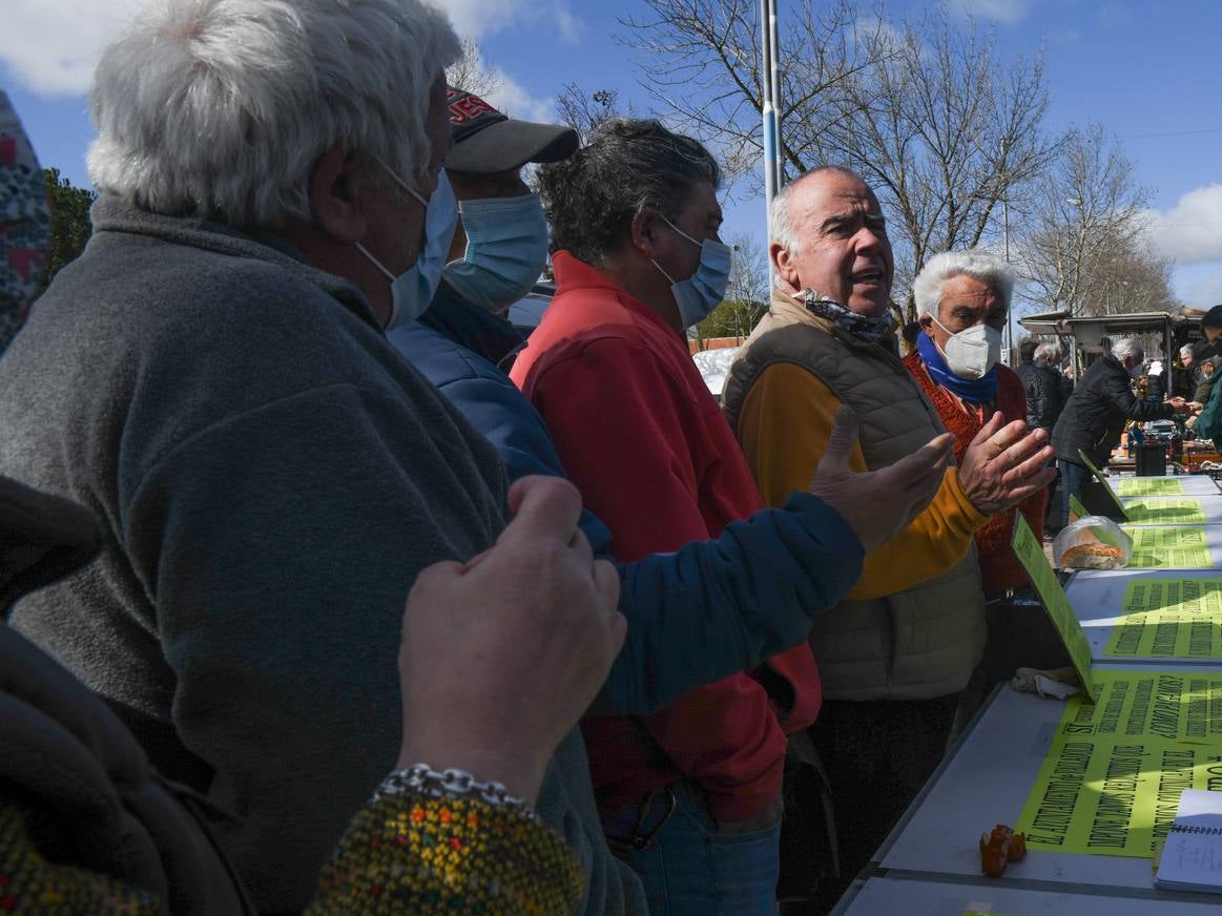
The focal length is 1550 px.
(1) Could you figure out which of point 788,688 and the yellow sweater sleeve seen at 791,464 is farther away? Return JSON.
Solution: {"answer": "yellow sweater sleeve seen at 791,464"}
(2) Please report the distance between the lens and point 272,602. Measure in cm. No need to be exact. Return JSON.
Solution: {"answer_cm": 122}
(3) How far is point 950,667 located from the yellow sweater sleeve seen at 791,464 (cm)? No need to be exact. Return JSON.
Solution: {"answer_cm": 46}
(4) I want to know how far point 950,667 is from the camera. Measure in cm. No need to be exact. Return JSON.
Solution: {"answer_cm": 261}
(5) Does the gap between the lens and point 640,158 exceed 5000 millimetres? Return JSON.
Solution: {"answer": false}
